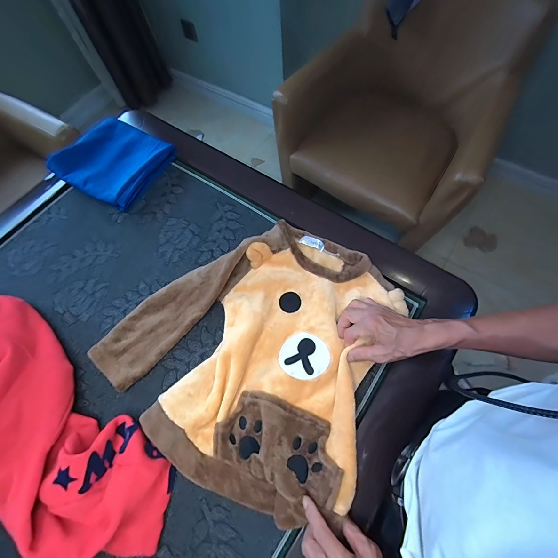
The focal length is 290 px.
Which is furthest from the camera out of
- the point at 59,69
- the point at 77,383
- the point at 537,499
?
the point at 59,69

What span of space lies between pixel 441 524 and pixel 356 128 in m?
1.364

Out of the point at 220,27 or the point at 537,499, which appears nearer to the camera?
the point at 537,499

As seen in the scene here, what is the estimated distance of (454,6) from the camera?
0.737 meters

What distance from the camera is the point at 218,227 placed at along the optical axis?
0.607m

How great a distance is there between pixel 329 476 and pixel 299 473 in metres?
0.042

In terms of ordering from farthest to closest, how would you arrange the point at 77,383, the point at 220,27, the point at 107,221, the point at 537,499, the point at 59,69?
the point at 59,69 → the point at 220,27 → the point at 107,221 → the point at 77,383 → the point at 537,499

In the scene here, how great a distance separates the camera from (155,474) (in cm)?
40.5

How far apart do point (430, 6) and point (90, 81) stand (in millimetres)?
1550

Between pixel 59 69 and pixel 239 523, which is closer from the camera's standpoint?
pixel 239 523

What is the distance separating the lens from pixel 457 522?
0.231 meters

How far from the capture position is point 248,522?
16.33 inches

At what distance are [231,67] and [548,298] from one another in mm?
1753

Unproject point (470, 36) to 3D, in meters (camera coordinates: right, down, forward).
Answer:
(0.515, -0.652, 0.779)

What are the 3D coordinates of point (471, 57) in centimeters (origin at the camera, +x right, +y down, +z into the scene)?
(55.3, -63.7, 83.2)

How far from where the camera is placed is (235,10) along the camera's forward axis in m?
1.132

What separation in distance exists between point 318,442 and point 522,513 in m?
0.274

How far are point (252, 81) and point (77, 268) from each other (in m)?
1.300

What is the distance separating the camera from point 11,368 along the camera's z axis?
441 millimetres

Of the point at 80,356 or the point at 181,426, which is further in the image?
the point at 80,356

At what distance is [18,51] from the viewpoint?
1284 millimetres

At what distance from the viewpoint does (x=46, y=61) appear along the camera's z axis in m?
1.349

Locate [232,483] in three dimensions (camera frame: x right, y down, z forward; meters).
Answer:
(-0.068, 0.297, 0.419)
